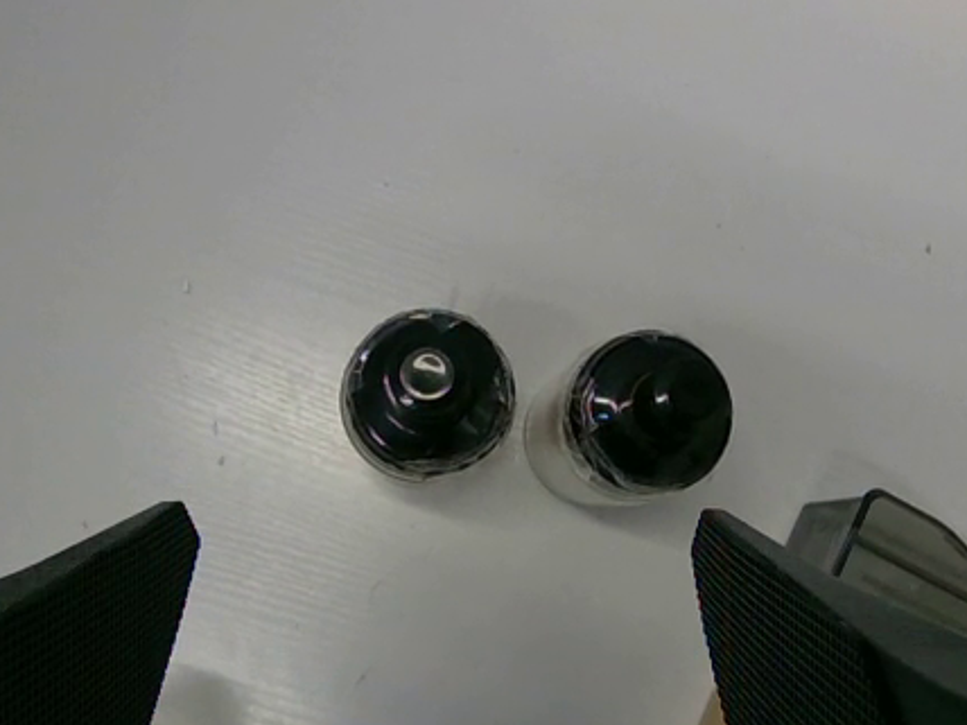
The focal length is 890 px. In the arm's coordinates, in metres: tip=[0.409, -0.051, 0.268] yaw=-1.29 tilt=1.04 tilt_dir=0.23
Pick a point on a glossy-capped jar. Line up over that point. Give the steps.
Glossy-capped jar: at (428, 391)
Where the gripper would land: (419, 541)
Offset right in the picture ≈ 0.000 m
Offset up in the picture ≈ 0.045 m
Picture right, in the arm's axes = (cos(yaw), sin(yaw)) = (cos(-1.29), sin(-1.29)) = (0.277, -0.961)
Picture up, in the arm's axes = (-sin(yaw), cos(yaw)) = (0.961, 0.277)
Move = offset right · picture right + offset up · picture up = 0.000 · (0.277, -0.961) + 0.045 · (0.961, 0.277) = (0.043, 0.012) m
New position = tip + move = (0.409, -0.051) + (0.043, 0.012) = (0.452, -0.039) m
Distance to move = √(0.043² + 0.012²) = 0.045 m
Lined up before moving (within 0.02 m)? 0.045 ≥ 0.02, so no
